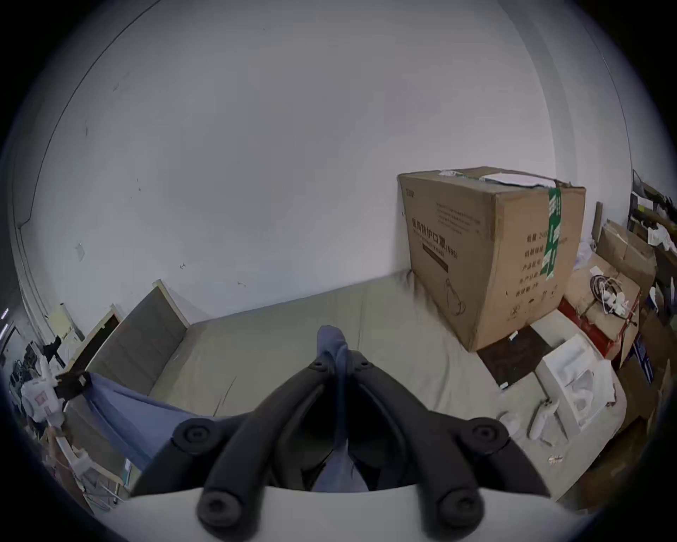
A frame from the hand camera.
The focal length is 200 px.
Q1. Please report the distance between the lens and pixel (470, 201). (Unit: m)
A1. It's 0.388 m away.

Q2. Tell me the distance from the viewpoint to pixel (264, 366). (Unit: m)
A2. Estimated at 0.701 m.

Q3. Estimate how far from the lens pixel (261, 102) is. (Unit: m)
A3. It's 0.622 m away.

